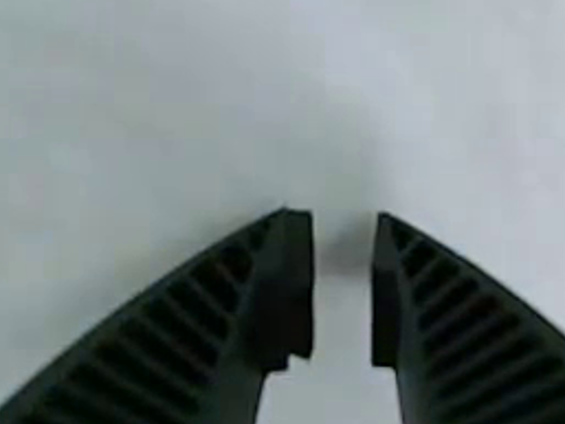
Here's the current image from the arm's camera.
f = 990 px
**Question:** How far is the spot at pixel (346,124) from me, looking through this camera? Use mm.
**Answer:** 123 millimetres

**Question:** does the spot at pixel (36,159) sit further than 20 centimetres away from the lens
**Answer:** nope

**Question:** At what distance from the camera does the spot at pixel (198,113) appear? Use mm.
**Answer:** 125 millimetres

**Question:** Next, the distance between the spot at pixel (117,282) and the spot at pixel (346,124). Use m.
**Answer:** 0.037 metres

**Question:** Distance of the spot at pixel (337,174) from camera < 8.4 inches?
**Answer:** yep

